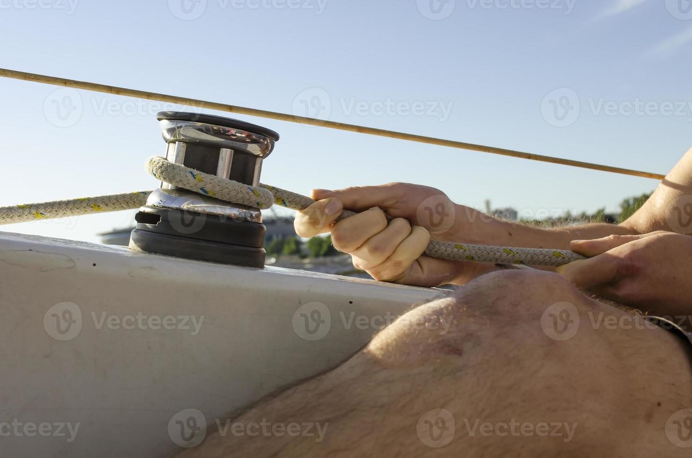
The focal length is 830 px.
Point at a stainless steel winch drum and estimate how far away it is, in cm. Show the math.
Position in the image: (200, 211)
Endpoints: (192, 258), (223, 117)
Span in pixels = sqrt((223 - 192)**2 + (258 - 117)**2) = 144 px
Real span ~ 14.5 cm
Distance from the camera = focal length * real span / span in pixels = 830 * 14.5 / 144 = 83.6 cm
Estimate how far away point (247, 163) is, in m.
0.87
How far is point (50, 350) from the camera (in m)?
0.71
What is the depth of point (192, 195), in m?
0.83
